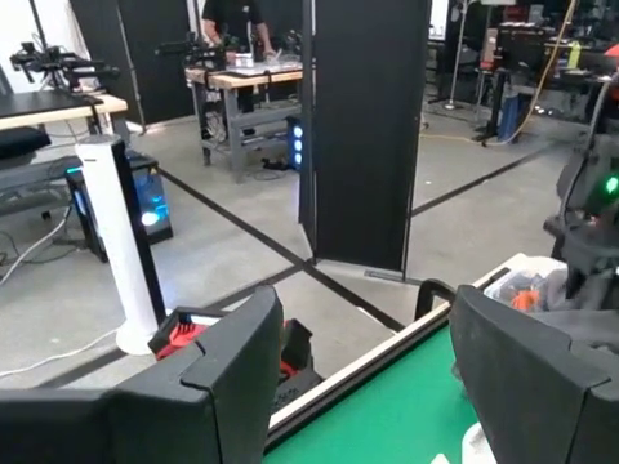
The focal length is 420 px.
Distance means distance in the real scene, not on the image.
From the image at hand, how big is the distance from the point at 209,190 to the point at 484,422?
3511mm

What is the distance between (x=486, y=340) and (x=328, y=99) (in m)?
1.991

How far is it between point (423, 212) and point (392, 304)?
1.137 m

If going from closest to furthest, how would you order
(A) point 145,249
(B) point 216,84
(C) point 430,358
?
(C) point 430,358 < (A) point 145,249 < (B) point 216,84

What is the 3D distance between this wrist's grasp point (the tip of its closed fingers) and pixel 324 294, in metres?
2.117

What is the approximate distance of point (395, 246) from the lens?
220.4cm

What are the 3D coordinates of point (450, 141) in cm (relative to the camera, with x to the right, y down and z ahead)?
(154.5, -99.4, 449.8)

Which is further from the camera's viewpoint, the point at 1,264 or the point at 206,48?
the point at 206,48

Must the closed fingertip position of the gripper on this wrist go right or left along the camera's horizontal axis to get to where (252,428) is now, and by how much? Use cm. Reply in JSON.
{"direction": "left", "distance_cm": 2.5}

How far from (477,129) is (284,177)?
2523 millimetres

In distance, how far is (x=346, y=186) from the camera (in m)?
2.135

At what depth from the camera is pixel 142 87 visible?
5.132 m

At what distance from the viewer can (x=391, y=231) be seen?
216.4 cm

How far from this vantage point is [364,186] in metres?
2.098

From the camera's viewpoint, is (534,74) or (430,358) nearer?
(430,358)

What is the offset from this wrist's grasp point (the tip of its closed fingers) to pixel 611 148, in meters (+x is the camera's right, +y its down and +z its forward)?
(0.302, -0.107, 0.311)

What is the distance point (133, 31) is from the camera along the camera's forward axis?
4868 mm

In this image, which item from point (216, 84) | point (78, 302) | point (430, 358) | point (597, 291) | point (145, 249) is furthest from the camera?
point (216, 84)

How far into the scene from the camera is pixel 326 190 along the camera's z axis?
2189 millimetres

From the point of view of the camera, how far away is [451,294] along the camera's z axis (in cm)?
78.3

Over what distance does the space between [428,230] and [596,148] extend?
7.945ft

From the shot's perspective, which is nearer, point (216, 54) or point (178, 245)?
point (178, 245)

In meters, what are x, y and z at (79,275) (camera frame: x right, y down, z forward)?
(-1.365, 0.257, 2.520)

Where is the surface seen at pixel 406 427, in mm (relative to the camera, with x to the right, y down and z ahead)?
(137, 275, 577)

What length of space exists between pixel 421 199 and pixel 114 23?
4.066 metres

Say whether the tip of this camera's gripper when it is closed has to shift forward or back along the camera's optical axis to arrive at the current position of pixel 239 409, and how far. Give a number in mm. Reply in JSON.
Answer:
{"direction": "back", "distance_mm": 39}

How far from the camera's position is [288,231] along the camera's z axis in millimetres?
2820
